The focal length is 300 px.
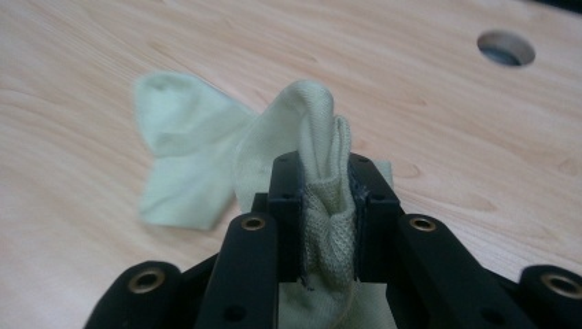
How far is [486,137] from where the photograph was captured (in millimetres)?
220

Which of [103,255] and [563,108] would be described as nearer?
[103,255]

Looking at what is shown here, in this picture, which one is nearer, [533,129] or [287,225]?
[287,225]

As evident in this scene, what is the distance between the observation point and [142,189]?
0.659 ft

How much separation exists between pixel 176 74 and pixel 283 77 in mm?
85

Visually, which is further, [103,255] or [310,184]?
[103,255]

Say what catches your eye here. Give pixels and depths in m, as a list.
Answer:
- pale green sock (319, 137): 0.103 m

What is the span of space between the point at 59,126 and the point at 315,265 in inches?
9.35

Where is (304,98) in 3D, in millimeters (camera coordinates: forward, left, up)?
(113, -5, 26)

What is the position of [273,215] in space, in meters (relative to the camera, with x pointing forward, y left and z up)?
(0.079, 0.004, -0.013)

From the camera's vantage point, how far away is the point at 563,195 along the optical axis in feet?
0.646

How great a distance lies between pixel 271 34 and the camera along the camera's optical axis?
279mm

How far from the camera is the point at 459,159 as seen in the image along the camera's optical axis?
0.691ft

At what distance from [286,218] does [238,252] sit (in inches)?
0.77

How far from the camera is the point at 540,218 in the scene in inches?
7.43

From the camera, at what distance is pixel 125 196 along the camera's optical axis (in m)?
0.198

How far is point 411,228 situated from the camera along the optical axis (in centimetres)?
7.2

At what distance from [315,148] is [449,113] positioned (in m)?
0.177
